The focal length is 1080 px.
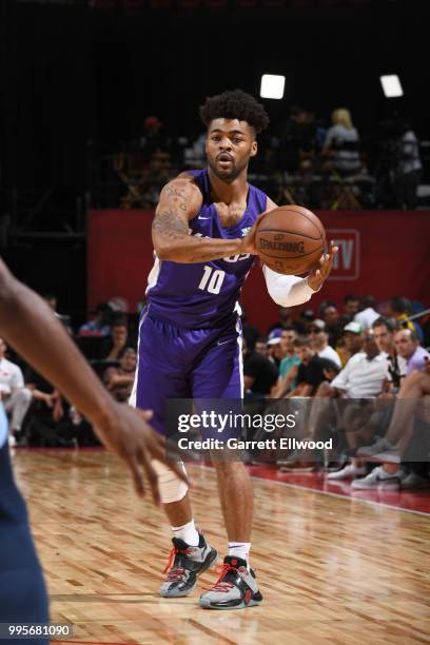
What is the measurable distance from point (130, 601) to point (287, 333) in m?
7.39

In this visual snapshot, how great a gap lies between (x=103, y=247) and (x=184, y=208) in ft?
34.5

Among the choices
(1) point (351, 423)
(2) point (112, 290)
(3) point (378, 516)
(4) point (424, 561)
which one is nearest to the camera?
(4) point (424, 561)

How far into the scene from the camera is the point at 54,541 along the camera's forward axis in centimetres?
609

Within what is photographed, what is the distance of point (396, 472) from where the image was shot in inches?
358

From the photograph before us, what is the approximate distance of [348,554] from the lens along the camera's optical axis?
18.9 feet

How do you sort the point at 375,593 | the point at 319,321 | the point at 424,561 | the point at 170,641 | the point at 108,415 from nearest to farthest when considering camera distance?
the point at 108,415, the point at 170,641, the point at 375,593, the point at 424,561, the point at 319,321

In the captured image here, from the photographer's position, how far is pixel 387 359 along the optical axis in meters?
9.59

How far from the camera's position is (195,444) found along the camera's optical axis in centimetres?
602

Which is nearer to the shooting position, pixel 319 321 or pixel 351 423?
pixel 351 423

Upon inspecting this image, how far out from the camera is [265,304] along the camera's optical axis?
14961mm

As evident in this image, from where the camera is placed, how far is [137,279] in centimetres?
1512

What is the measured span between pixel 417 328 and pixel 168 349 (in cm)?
653

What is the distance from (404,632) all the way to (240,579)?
787mm

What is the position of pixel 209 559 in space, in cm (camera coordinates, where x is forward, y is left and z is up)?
(487, 3, -107)

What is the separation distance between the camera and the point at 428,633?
3941mm

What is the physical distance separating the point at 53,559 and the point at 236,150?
2.30 m

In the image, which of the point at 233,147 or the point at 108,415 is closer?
the point at 108,415

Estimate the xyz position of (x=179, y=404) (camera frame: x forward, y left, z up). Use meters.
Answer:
(4.95, 0.16, -0.37)

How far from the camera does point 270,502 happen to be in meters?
8.17

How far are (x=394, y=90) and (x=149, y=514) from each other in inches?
439

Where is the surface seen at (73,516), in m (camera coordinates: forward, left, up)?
(7.18, 0.94, -1.30)

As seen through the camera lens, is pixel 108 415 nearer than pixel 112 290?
Yes
